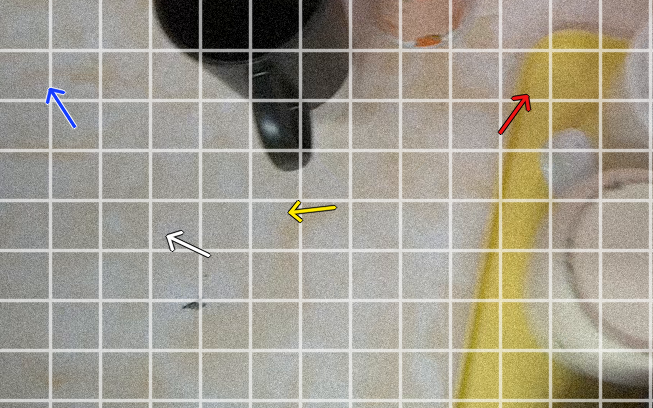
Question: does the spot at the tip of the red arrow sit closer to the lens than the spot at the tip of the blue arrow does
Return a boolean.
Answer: true

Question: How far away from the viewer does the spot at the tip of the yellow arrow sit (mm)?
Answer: Roughly 336mm.

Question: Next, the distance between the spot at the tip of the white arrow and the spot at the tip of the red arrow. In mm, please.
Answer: Somewhere around 236mm.

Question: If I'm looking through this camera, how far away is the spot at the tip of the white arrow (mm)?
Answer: About 355mm from the camera.

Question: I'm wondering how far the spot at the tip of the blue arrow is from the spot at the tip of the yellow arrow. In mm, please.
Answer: Around 190mm.

